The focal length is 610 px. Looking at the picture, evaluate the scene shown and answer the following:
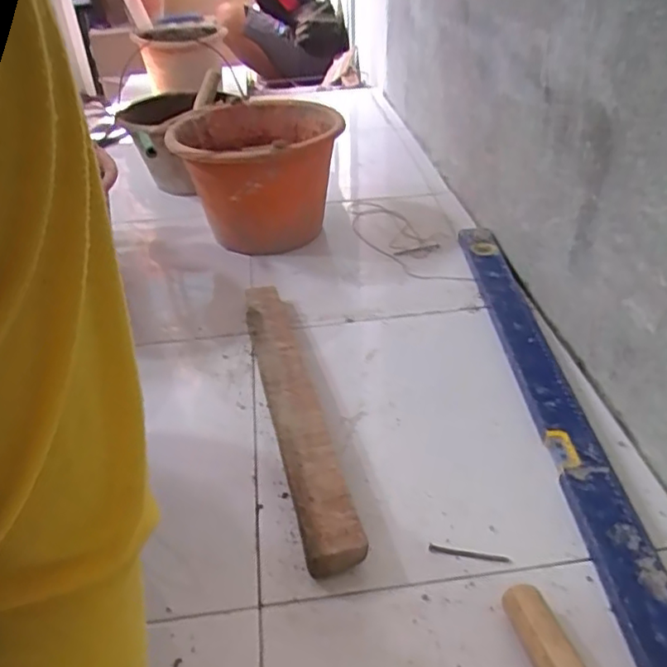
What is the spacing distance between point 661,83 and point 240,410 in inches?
21.42

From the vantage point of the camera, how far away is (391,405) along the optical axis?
711 mm

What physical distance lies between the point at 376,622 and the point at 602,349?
1.352 feet

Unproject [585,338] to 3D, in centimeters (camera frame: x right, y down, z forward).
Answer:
(31.8, 0.6, 76.5)

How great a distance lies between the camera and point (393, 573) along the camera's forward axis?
538mm

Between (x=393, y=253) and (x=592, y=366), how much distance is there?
0.42 m

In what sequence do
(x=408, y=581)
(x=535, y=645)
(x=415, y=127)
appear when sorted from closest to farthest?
(x=535, y=645)
(x=408, y=581)
(x=415, y=127)

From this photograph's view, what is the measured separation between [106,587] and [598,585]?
42.2 centimetres

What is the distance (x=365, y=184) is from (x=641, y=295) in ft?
2.85

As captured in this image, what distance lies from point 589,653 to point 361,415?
0.32 metres

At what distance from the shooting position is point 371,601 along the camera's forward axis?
20.36 inches

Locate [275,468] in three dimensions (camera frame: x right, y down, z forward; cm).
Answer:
(-6.2, 14.4, 64.4)

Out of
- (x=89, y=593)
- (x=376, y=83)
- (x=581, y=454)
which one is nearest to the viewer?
(x=89, y=593)

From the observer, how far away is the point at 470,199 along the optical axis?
1138 mm

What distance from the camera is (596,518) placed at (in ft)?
1.82

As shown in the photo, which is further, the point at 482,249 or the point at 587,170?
the point at 482,249

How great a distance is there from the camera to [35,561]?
26.6 cm

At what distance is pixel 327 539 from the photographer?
1.727 feet

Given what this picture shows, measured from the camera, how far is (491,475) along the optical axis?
2.050 feet

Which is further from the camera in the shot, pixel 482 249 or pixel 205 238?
pixel 205 238

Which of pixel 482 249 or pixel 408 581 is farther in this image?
pixel 482 249

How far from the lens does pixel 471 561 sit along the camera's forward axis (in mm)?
545

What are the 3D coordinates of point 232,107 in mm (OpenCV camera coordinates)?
(-188, -419, 1125)
